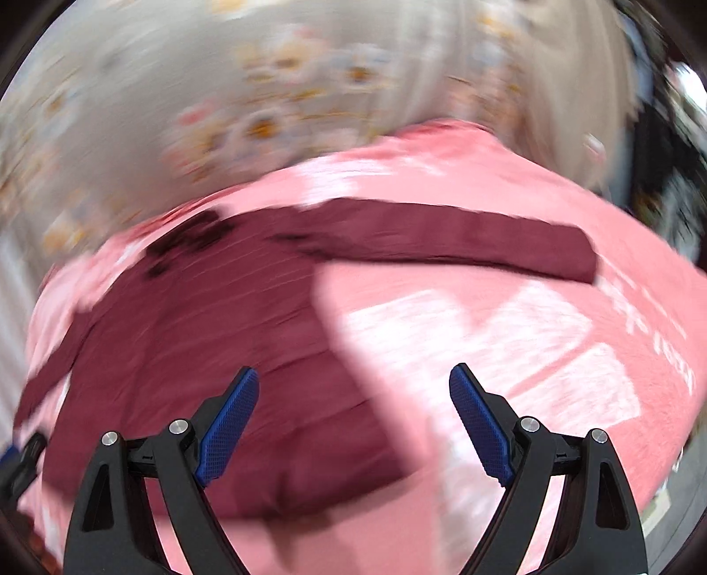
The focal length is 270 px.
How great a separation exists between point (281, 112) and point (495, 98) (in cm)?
65.2

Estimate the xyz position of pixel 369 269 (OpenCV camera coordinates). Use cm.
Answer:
(1.9, -3.9, 37.9)

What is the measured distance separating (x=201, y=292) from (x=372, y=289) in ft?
0.859

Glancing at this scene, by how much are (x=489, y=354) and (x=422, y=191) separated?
1.308 feet

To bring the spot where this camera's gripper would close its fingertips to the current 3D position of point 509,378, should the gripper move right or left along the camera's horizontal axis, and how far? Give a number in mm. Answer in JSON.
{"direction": "right", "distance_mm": 148}

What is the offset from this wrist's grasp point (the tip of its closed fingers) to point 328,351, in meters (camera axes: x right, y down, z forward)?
(-0.028, 0.018, 0.146)

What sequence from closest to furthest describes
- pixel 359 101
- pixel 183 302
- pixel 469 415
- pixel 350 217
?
pixel 469 415 → pixel 183 302 → pixel 350 217 → pixel 359 101

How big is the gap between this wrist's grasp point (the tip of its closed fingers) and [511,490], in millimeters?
91

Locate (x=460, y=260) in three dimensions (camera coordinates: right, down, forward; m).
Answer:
(0.148, -0.052, 0.366)

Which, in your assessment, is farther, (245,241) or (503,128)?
(503,128)

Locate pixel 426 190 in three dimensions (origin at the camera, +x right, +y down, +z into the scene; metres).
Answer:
(0.150, -0.227, 0.539)

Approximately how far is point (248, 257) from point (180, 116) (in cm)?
43.1

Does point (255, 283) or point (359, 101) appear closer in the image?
point (255, 283)

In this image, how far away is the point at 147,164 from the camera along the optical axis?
490 mm

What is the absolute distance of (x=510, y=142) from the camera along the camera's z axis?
0.716 metres

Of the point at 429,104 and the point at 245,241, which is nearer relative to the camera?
the point at 245,241

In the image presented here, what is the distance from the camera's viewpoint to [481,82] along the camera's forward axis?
22.97 inches

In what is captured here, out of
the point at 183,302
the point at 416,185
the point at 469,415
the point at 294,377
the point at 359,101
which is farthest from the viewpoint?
the point at 359,101

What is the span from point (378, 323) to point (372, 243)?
149 mm

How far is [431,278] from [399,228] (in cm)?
11.5

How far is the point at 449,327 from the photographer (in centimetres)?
29.6

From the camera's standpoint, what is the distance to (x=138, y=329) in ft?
1.054

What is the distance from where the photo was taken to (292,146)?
68.7cm

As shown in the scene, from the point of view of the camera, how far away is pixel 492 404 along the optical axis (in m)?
0.084

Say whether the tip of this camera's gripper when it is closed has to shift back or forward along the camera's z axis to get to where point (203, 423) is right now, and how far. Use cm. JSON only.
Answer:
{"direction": "back", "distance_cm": 5.4}

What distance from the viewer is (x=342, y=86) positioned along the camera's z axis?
0.586 m

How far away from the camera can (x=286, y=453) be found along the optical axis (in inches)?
7.10
